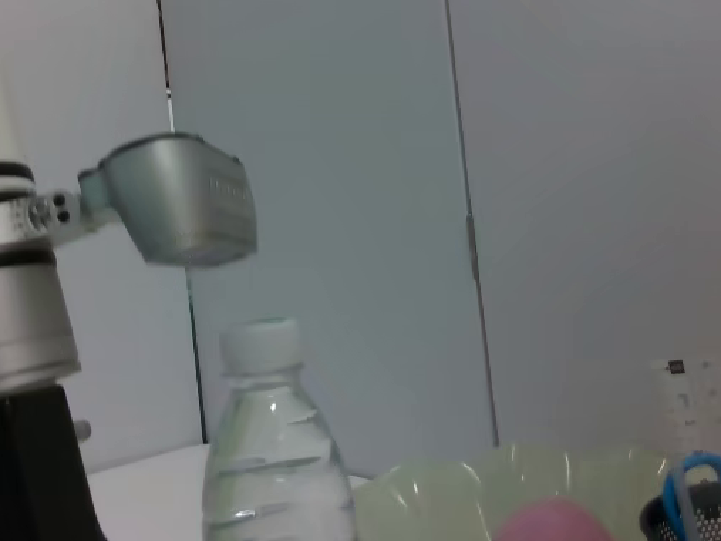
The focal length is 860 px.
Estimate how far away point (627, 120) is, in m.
0.522
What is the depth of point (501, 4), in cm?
58.4
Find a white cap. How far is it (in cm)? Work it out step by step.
Location: (260, 348)
Edge pixels: (223, 352), (299, 342)
Span in pixels = sqrt((299 - 223)^2 + (352 - 342)^2) = 77 px
Actual span: about 3.0 cm
Distance = focal length * actual span / span in pixels = 860 * 3.0 / 77 = 33.5 cm
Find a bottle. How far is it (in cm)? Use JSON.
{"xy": [276, 484], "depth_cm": 32.0}
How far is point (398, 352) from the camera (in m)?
0.685
